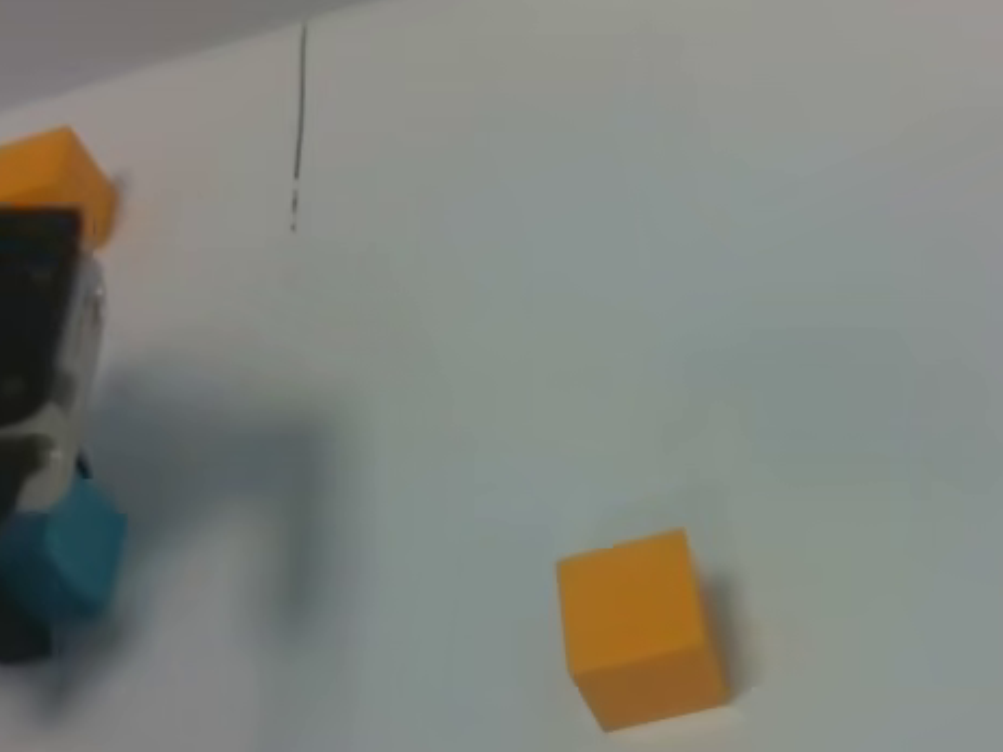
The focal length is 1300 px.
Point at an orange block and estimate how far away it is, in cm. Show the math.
Location: (640, 644)
Endpoints: (615, 548), (657, 718)
Span in pixels = sqrt((657 - 615)^2 + (718 - 548)^2) = 175 px
Actual span ≈ 4.6 cm
Depth = focal length * actual span / span in pixels = 1300 * 4.6 / 175 = 34.2 cm
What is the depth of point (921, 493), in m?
0.371
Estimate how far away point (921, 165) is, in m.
0.453
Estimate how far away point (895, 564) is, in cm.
35.8
